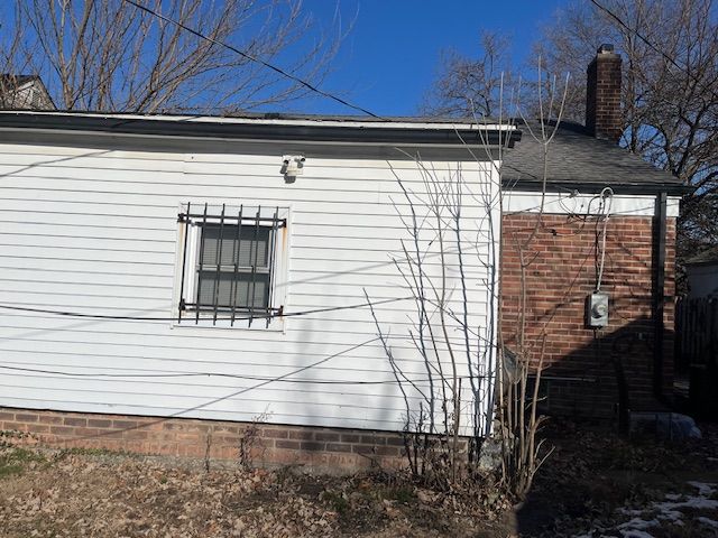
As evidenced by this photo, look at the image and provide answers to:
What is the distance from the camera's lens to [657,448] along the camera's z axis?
694 centimetres

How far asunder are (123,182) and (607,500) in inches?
207

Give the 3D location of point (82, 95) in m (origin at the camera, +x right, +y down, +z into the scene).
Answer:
(-5.92, -3.71, 13.60)

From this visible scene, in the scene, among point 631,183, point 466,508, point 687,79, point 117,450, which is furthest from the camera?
point 687,79

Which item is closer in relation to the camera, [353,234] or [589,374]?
[353,234]

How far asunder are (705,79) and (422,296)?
600 inches

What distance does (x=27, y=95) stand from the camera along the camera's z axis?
13836 millimetres

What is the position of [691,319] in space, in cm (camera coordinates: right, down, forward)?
(715, 110, 1364)

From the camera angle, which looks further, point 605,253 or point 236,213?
point 605,253

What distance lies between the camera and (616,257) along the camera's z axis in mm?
8141

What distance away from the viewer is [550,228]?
27.0 ft

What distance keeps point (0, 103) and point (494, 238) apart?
11.8m

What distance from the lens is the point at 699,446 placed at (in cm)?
734

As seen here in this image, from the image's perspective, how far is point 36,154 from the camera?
20.5 ft

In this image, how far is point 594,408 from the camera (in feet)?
26.9

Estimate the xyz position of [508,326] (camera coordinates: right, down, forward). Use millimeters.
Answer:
(1916, 739, 8125)

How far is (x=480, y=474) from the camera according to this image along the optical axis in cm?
539

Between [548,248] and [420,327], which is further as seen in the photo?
[548,248]

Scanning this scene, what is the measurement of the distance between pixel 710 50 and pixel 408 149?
15050mm

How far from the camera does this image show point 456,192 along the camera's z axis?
593 cm

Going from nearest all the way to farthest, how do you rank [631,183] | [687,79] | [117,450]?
[117,450] → [631,183] → [687,79]

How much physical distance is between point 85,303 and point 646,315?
260 inches

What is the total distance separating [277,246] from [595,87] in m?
7.36
